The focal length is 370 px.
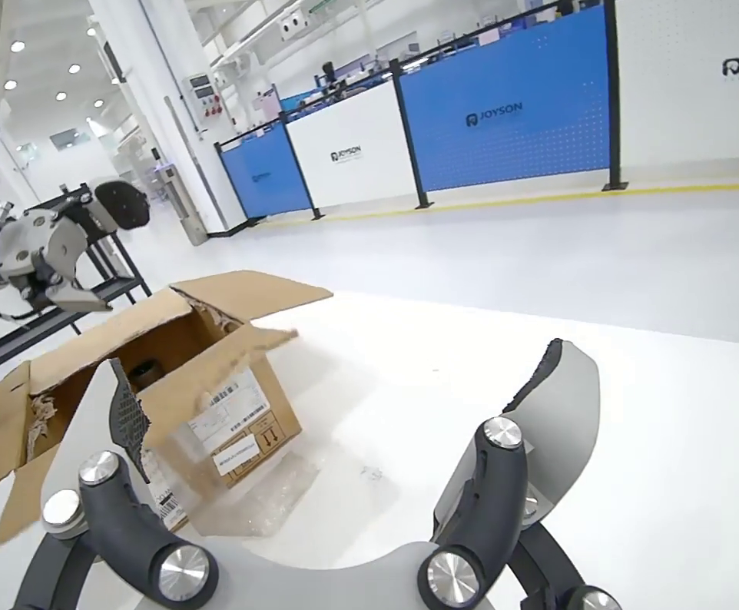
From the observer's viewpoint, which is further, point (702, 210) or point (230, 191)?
point (230, 191)

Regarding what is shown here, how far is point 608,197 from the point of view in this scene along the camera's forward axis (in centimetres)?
237.0

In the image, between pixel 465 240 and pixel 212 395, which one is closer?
pixel 212 395

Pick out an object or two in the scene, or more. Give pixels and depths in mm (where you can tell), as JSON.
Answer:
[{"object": "clear plastic scrap", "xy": [268, 500]}, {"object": "box", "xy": [199, 376], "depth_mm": 324}]

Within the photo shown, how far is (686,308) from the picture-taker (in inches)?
53.77

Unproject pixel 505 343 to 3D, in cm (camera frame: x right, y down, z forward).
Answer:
(16.9, 5.1, 48.6)

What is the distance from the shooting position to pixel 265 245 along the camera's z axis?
12.992 feet

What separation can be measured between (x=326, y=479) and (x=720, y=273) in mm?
1810

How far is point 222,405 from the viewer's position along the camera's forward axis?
14.15 inches

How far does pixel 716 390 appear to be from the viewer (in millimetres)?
346

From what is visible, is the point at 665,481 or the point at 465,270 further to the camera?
the point at 465,270

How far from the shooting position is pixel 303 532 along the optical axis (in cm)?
32.7

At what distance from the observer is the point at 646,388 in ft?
1.217

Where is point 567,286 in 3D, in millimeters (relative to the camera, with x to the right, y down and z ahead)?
(866, -81, 1703)

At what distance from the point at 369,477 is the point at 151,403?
21.9 centimetres

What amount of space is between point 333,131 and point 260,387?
11.886 ft

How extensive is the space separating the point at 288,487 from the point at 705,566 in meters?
0.346

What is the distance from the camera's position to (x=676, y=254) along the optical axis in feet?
5.454
